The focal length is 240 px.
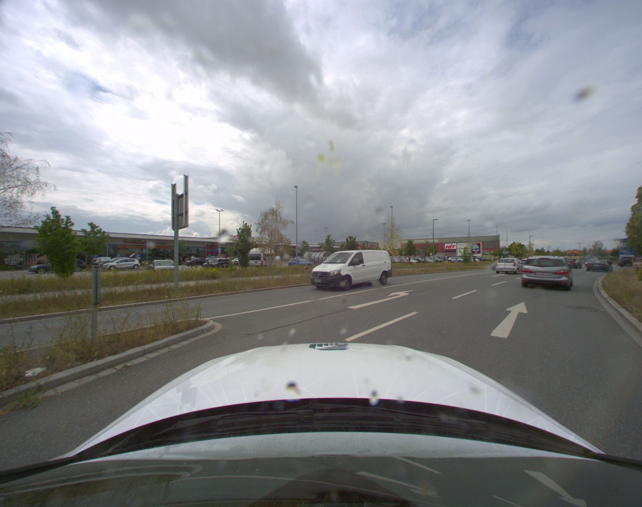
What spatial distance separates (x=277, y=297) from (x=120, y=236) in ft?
177

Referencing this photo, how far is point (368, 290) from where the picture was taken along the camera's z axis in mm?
10664

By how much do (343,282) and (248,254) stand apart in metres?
17.6

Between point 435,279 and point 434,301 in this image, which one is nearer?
point 434,301

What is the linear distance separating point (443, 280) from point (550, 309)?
790 cm

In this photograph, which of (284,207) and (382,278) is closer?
(382,278)

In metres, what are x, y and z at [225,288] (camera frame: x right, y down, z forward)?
(-4.37, 1.56, 10.49)

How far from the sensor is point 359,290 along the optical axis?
10.6 metres

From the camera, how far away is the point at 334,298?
849cm

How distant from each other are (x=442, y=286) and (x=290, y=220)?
13.8 meters

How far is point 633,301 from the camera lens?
682cm

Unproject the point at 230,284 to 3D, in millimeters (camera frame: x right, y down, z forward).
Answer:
(-4458, 1485, 11301)

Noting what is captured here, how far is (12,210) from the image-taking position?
34.1 ft

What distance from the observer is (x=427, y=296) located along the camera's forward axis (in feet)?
28.9

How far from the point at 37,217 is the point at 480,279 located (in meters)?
24.2

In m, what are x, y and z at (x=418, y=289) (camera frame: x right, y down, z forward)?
(4.09, 1.63, 10.53)

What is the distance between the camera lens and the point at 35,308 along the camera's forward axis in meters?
7.21

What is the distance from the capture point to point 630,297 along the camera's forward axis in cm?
727

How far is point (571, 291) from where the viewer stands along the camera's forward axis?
10338mm

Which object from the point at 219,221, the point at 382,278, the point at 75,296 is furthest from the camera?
the point at 219,221

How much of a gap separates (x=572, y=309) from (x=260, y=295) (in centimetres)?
996

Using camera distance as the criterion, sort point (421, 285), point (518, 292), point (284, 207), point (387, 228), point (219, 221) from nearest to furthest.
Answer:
point (518, 292) < point (421, 285) < point (284, 207) < point (387, 228) < point (219, 221)

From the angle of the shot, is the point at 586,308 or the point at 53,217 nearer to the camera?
the point at 586,308
